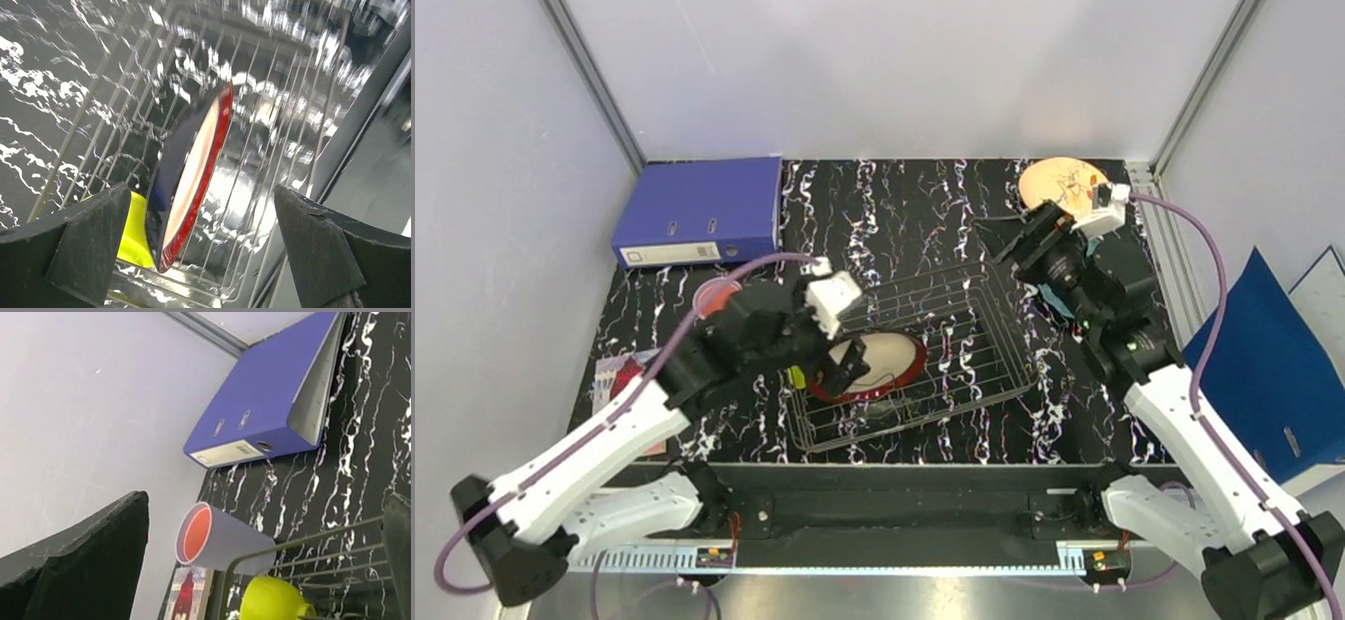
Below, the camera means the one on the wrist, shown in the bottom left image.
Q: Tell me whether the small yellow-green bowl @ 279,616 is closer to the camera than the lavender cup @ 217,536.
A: yes
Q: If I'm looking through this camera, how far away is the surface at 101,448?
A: Roughly 33.7 in from the viewpoint.
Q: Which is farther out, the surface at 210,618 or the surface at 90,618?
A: That's the surface at 210,618.
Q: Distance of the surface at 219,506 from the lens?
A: Depth: 32.9 in.
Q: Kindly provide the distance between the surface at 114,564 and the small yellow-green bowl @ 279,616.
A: About 14.4 in, straight-line.
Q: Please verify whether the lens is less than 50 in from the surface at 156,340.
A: yes
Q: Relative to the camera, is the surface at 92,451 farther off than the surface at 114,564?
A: yes
